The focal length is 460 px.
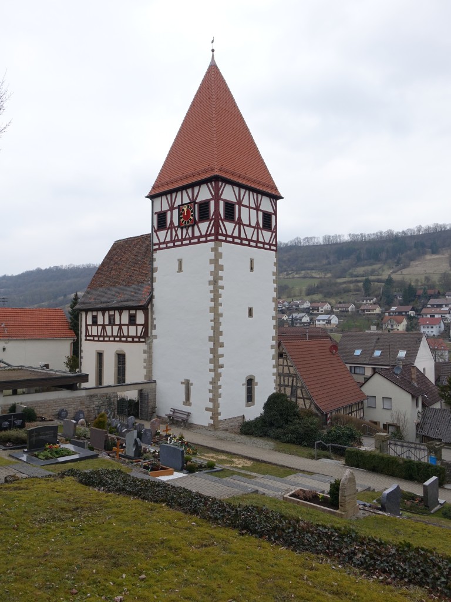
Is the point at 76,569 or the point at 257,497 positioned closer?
the point at 76,569

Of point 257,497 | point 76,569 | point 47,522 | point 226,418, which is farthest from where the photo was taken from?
point 226,418

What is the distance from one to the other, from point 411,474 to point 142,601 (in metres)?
13.5

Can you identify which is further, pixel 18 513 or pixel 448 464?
pixel 448 464

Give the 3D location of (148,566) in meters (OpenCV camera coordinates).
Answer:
(-1.14, 3.94, 6.77)

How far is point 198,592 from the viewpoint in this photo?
242 inches

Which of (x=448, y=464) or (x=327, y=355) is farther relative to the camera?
(x=327, y=355)

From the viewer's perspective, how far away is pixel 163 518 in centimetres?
871

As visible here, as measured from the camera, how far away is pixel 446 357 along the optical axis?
7050cm

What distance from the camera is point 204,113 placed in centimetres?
2559

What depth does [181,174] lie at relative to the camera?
957 inches

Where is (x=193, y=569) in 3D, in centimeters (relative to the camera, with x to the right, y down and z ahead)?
(-47, 397, 673)

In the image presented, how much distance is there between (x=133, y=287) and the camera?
87.1 ft

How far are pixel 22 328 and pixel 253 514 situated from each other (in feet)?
93.4

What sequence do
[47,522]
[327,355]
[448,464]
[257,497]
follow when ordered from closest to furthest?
1. [47,522]
2. [257,497]
3. [448,464]
4. [327,355]

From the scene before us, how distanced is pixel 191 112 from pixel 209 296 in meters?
11.6

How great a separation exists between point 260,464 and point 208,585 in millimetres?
10913

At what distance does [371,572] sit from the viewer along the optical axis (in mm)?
7234

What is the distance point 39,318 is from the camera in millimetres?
34500

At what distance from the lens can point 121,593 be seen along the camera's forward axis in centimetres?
606

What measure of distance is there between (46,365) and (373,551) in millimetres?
29721

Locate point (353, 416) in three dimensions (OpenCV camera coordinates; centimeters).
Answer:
(749, 673, 2656)

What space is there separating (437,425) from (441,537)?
21.8 meters
